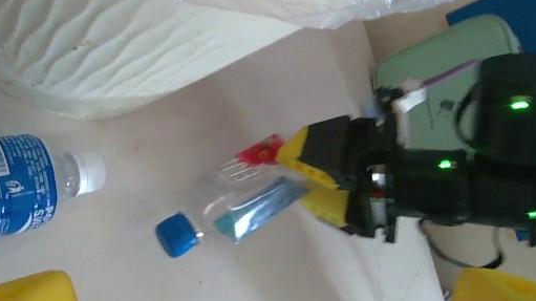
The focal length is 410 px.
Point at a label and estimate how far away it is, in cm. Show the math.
Position in the image: (9, 169)
Opposite edges: (1, 137), (16, 232)
Apparent span = sqrt((16 - 1)^2 + (232 - 137)^2) = 96 px
Physical span ≈ 6.0 cm
Depth = focal length * physical span / apparent span = 410 * 6.0 / 96 = 25.6 cm
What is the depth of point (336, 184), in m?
0.320
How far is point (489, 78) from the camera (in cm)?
26.2
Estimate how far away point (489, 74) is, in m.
0.264
